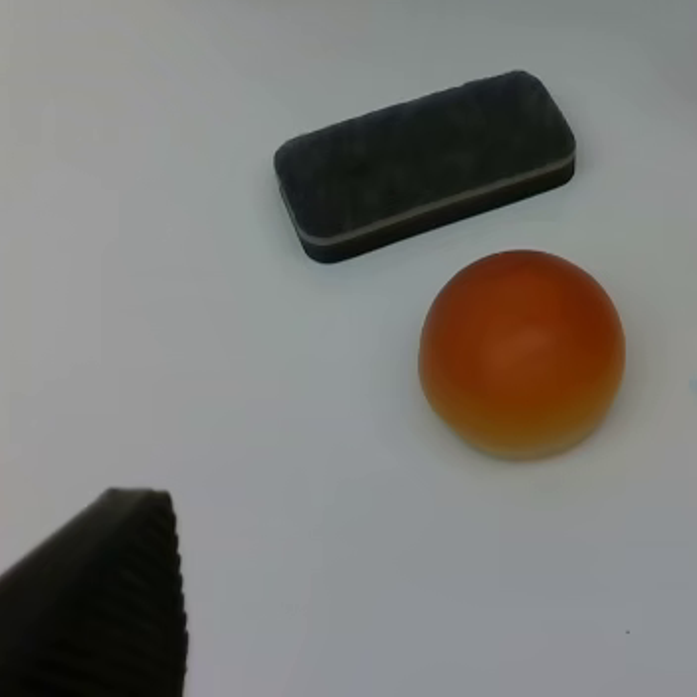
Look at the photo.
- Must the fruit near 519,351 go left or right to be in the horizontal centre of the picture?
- left
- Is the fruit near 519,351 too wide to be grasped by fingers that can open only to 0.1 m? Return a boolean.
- false
